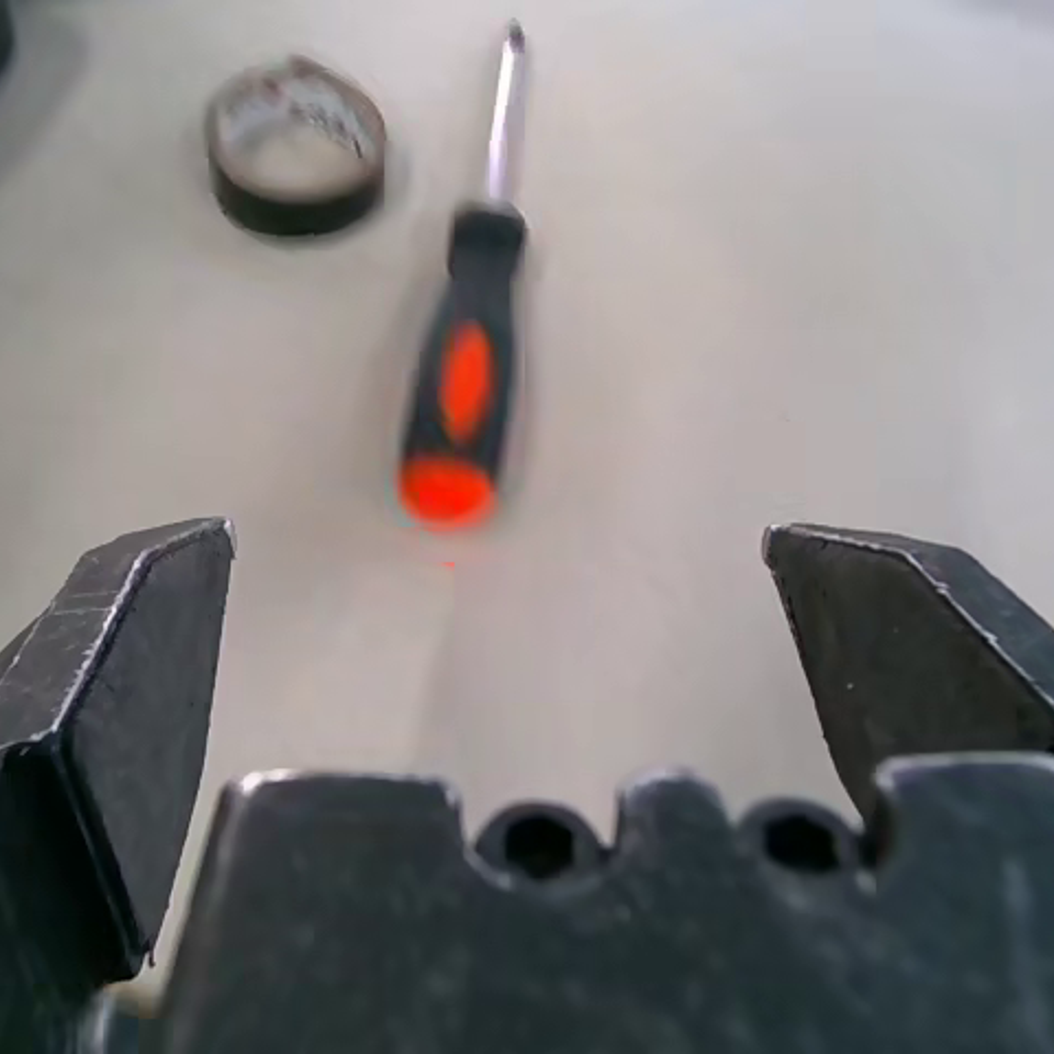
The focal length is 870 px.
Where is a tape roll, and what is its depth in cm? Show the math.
Pixel: (282, 187)
Edge pixels: (207, 147), (385, 147)
Apparent size = 385 - 207 = 178 px
Physical size ≈ 4.8 cm
Distance = focal length * physical size / apparent size = 870 * 4.8 / 178 = 23.5 cm
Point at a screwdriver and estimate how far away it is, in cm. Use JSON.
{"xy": [462, 405], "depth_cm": 20.3}
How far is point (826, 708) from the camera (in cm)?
9.3
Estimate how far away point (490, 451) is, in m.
0.201
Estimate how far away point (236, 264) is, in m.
0.227
